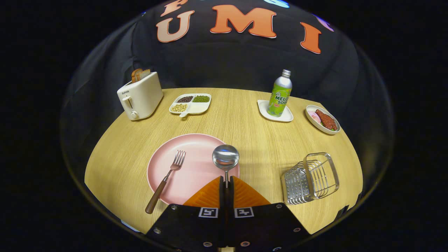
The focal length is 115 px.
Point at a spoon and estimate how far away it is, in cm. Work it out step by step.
Pixel: (225, 158)
Edges: (217, 168), (239, 154)
Apparent span = √((239 - 217)² + (168 - 154)²) = 26 px
Actual span ≈ 3.5 cm
Distance from the camera = focal length · actual span / apparent span = 115 · 3.5 / 26 = 15.5 cm
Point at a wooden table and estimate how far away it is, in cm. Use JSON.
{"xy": [244, 122], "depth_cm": 36.7}
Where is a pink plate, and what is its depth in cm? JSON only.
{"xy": [193, 168], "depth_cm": 23.5}
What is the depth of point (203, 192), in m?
0.097
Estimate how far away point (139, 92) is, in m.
0.287
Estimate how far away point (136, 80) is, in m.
0.290
